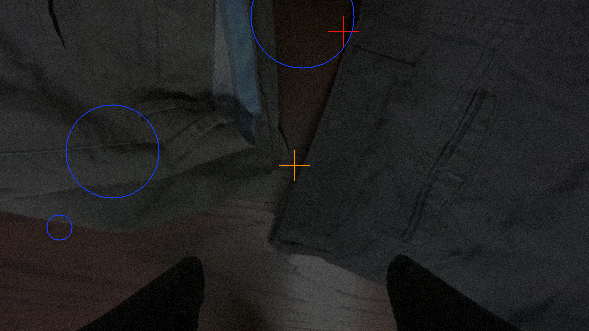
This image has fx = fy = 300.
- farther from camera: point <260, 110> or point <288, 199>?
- point <288, 199>
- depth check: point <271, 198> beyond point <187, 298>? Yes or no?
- yes
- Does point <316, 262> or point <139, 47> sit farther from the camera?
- point <316, 262>
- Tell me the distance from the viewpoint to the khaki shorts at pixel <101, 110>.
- about 20.0cm
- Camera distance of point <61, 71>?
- about 19.9cm
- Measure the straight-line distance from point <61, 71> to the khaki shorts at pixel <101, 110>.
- about 3.8cm
